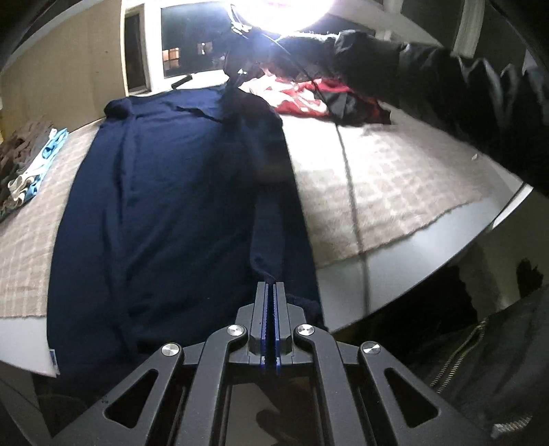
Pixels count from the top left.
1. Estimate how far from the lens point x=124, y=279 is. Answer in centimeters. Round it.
17 centimeters
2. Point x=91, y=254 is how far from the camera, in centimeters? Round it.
18 centimeters
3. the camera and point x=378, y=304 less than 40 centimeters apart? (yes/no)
Yes
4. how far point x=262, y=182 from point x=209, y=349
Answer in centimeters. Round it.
23 centimeters
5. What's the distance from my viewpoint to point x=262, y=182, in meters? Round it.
0.26 meters
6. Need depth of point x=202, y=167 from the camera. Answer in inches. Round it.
11 inches
